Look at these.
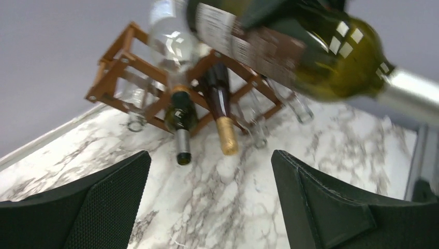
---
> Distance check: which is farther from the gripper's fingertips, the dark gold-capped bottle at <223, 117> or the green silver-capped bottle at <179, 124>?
The green silver-capped bottle.
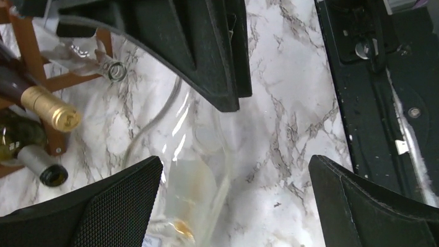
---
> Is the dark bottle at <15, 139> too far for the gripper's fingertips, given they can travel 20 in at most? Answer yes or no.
No.
